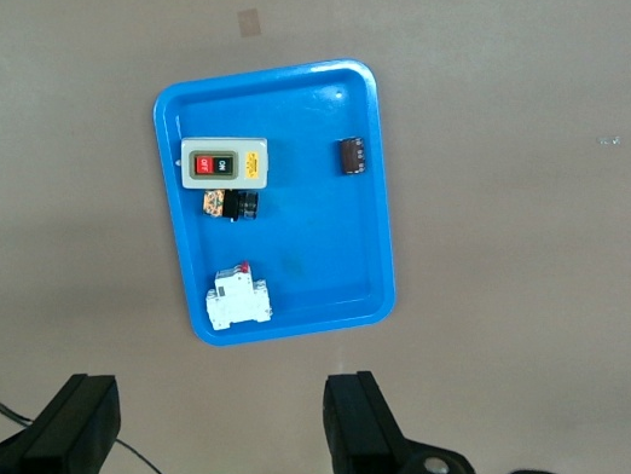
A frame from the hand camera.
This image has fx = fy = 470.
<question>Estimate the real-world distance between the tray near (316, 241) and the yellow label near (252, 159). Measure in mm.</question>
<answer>around 145 millimetres</answer>
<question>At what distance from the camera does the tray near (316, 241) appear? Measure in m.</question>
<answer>around 0.600 metres</answer>
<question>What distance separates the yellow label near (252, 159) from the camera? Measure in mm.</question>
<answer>around 527 millimetres</answer>
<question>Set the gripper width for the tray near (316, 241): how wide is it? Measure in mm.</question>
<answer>around 261 millimetres</answer>
